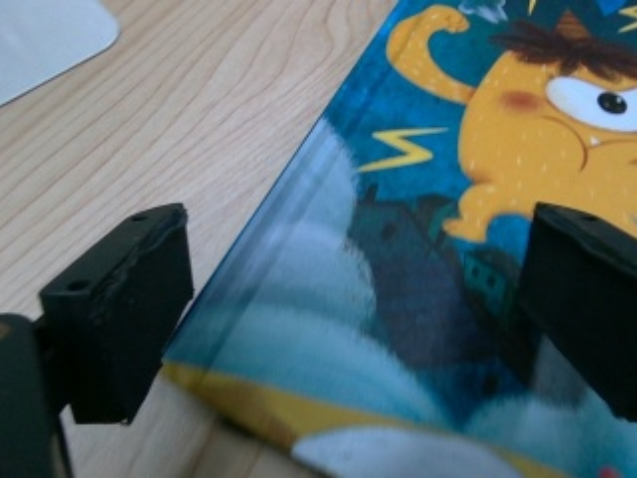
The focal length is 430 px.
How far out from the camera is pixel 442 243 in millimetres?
98

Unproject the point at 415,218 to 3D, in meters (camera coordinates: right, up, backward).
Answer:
(0.022, 0.005, -0.100)

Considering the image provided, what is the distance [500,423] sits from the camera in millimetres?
82

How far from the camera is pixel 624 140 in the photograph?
11.4cm

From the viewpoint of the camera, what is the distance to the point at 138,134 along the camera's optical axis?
0.123 meters

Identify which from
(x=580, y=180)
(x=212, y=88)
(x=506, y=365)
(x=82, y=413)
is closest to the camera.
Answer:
(x=82, y=413)

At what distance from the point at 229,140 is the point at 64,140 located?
1.80 inches

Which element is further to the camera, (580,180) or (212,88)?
(212,88)

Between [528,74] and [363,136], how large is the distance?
2.24 inches

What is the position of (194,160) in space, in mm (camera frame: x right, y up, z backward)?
(-35, 22, -120)

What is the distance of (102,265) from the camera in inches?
2.59

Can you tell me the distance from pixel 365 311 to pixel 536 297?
0.112 feet

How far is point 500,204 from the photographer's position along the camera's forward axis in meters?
0.103

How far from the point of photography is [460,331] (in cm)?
9.0

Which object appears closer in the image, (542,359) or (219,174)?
(542,359)

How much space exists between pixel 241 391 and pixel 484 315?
5.4 centimetres

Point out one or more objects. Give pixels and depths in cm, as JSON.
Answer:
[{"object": "monster", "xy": [604, 130], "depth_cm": 11.6}, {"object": "cover", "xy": [383, 299], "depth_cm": 9.2}]

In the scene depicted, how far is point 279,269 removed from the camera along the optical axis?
9.4 cm
